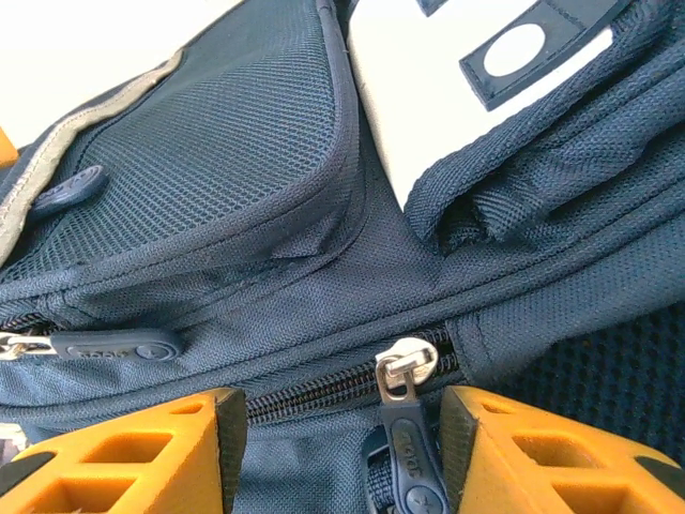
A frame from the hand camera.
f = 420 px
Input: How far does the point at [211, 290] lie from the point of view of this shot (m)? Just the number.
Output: 0.108
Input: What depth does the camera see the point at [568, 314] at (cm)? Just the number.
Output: 9.3
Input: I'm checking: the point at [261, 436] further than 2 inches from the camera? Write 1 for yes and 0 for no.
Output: 1
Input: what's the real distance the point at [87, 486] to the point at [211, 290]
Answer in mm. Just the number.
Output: 54
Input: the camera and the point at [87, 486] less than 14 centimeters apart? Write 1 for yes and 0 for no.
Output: 1
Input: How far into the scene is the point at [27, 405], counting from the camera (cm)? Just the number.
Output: 12.3
